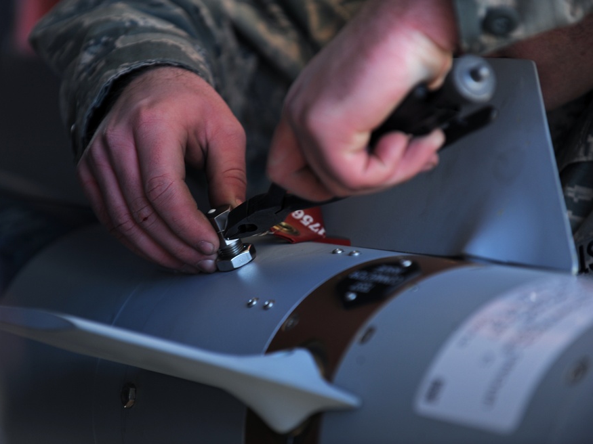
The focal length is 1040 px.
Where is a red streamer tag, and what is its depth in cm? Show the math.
Position in the image: (305, 227)
Endpoints: (271, 228), (350, 241)
Size in pixels = sqrt((350 - 271)**2 + (241 - 228)**2) = 80 px
Actual size ~ 5.0 cm
Distance from the camera = focal length * actual size / size in pixels = 1040 * 5.0 / 80 = 65.0 cm
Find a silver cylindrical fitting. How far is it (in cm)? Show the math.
Position in the image: (229, 246)
Endpoints: (215, 208), (238, 267)
Size in pixels = sqrt((238 - 215)**2 + (267 - 208)**2) = 63 px
Actual size ~ 3.8 cm
Distance from the camera = focal length * actual size / size in pixels = 1040 * 3.8 / 63 = 62.7 cm
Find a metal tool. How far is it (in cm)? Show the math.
Position in the image: (404, 120)
Endpoints: (225, 235), (493, 77)
Size in pixels = sqrt((493 - 225)**2 + (235 - 77)**2) = 311 px
Actual size ~ 15.1 cm
Distance from the camera = focal length * actual size / size in pixels = 1040 * 15.1 / 311 = 50.5 cm
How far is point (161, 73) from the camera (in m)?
0.704
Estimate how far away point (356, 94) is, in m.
0.481
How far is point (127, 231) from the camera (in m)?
0.665
